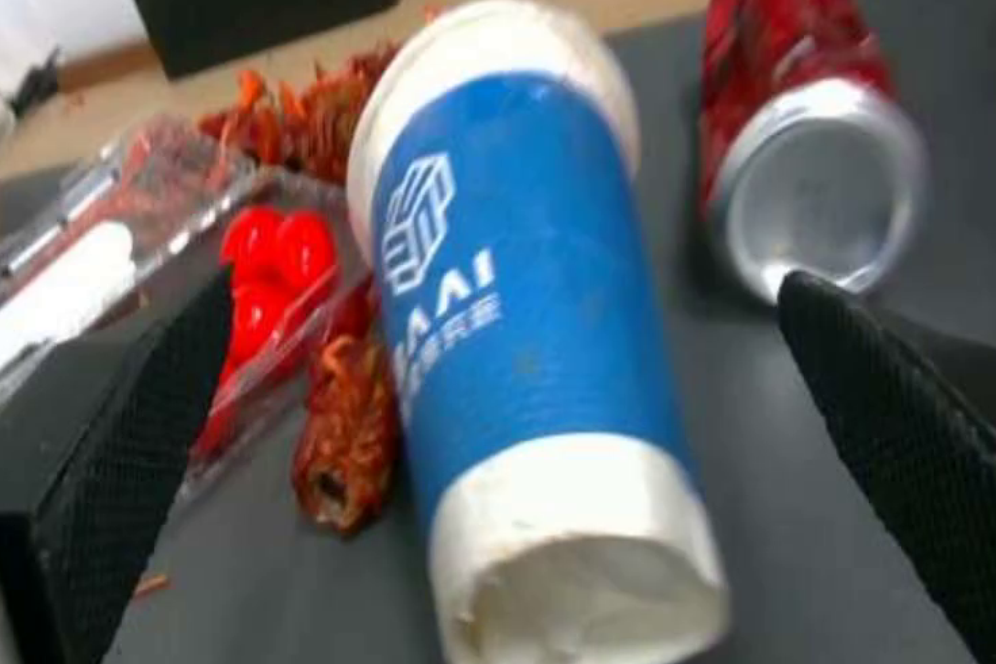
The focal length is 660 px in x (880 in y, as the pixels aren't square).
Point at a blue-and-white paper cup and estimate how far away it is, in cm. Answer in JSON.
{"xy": [575, 570], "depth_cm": 13.2}
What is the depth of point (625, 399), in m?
0.129
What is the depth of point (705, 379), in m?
0.199
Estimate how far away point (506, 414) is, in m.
0.126
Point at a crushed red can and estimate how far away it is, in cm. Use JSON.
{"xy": [809, 144], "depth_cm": 17.9}
